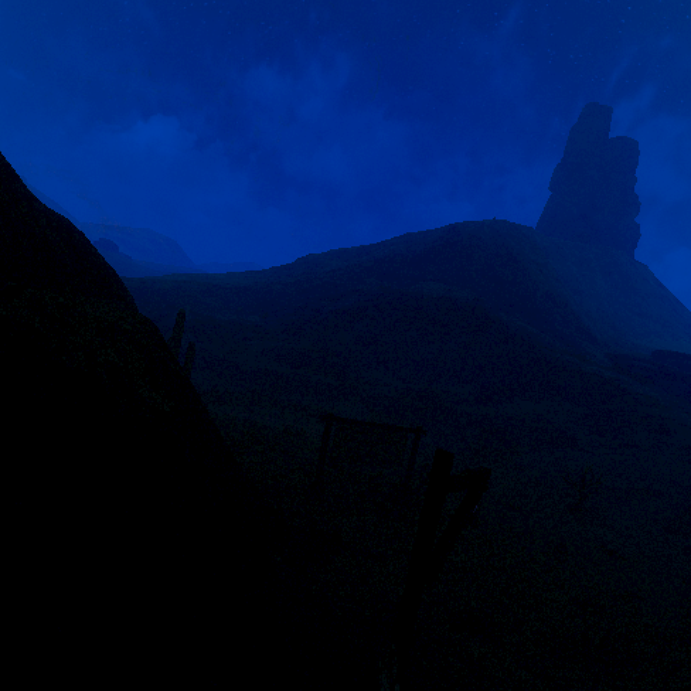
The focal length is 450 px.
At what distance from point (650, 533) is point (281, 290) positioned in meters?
40.0

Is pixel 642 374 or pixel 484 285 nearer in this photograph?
pixel 642 374

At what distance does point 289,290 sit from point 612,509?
123 feet

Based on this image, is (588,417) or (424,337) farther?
(424,337)

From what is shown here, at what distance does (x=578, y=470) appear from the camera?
23.0 m

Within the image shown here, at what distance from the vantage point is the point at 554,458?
2458cm

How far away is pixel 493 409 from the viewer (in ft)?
94.1

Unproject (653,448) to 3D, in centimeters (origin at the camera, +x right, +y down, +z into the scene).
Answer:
(1621, 547, 2520)

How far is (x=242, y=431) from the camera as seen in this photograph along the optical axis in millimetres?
17387

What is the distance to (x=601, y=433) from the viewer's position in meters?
27.0

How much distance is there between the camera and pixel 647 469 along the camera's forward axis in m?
23.1

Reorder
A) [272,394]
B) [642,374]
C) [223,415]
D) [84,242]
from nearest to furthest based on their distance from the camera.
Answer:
[84,242], [223,415], [272,394], [642,374]

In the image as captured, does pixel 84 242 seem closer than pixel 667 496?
Yes

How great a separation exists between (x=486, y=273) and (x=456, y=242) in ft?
19.9

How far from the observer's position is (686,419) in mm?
28480

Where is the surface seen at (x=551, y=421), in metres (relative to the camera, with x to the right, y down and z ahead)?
(12.06, 4.50, 27.67)

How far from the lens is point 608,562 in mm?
12397

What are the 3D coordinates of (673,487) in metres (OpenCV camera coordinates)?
(14.63, 6.42, 21.37)

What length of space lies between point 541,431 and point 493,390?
212 inches

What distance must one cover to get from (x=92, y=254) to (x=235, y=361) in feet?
65.3

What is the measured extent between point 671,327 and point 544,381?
184 feet

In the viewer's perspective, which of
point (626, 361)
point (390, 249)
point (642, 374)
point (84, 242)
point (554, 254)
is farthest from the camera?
point (554, 254)

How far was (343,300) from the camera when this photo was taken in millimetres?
41875
